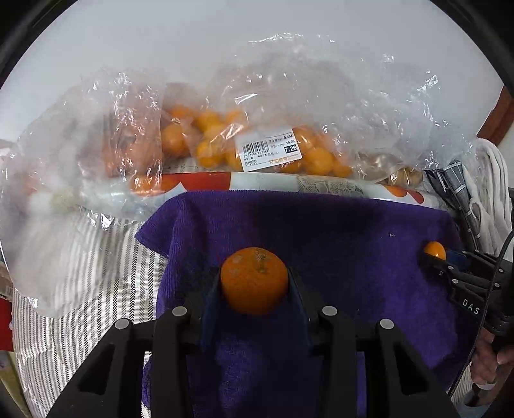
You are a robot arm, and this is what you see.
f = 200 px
the dull orange mandarin near (254, 276) or the purple towel in front ... The dull orange mandarin
the dull orange mandarin near (254, 276) grip opening ... 0.037 m
measured distance the purple towel near (352, 249) to the dull orange mandarin near (254, 276) ... 0.102 m
